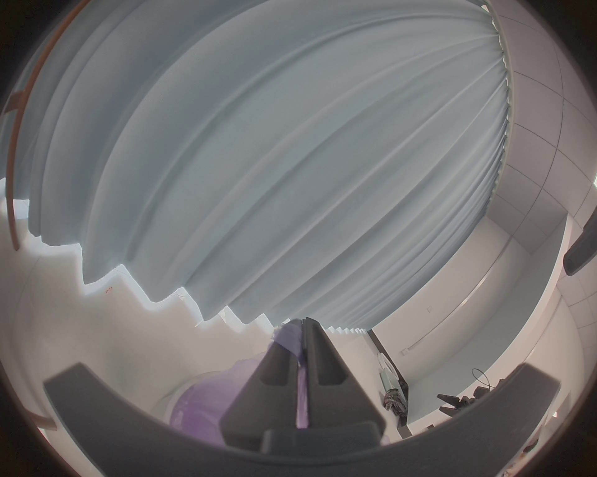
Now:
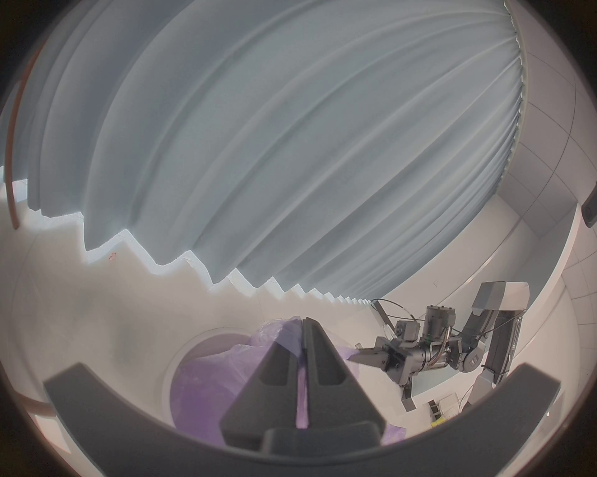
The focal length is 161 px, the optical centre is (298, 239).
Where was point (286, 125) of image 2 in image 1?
[275, 178]
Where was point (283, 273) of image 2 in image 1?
[273, 310]
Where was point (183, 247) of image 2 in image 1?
[176, 285]
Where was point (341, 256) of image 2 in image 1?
[331, 291]
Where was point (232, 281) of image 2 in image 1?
[223, 318]
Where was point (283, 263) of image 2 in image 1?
[272, 302]
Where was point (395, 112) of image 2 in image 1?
[379, 163]
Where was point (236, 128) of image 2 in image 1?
[226, 187]
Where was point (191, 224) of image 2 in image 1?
[184, 267]
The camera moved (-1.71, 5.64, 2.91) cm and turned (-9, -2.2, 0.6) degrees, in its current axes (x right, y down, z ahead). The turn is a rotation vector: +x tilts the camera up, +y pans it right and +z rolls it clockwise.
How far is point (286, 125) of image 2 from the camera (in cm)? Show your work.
Match in image 1: (275, 178)
Lens distortion: too large to triangulate
Depth ≈ 33.5 cm
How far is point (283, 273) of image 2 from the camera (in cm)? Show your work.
Match in image 1: (273, 310)
Lens distortion: small
Without the rotation = (273, 310) rotated by (9, 2.2, -0.6) degrees = (281, 281)
Disparity in y = 281 - 273 = 8 px, too small to triangulate
Depth ≈ 73.2 cm
